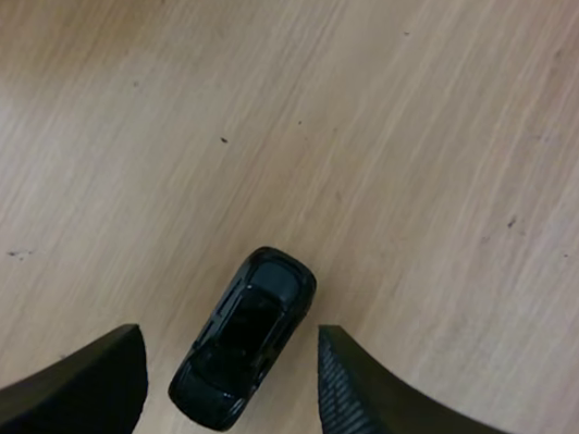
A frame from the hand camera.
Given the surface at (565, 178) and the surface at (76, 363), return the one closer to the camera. surface at (76, 363)
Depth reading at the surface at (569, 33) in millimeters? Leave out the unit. 164
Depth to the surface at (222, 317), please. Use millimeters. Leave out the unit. 143
